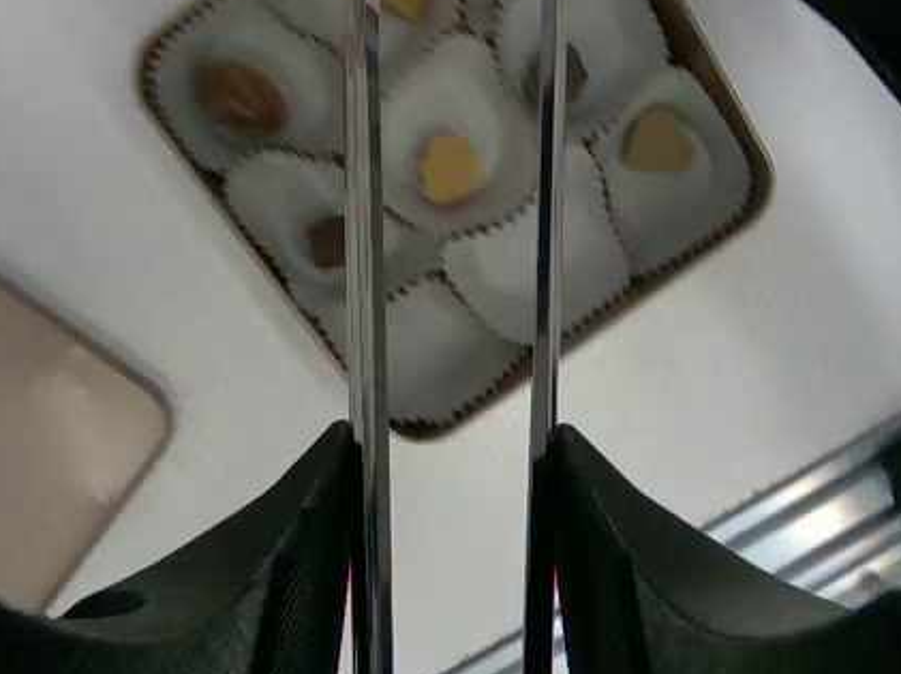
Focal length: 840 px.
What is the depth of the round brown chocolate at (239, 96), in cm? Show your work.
True size ≈ 3.8 cm
Edge pixels: (196, 75), (286, 120)
Size in pixels = √((286 - 196)² + (120 - 75)²) = 101 px
Distance = focal length × true size / size in pixels = 840 × 3.8 / 101 = 31.6 cm
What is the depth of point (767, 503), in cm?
42.0
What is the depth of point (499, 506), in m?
0.403
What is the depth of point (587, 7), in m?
0.349
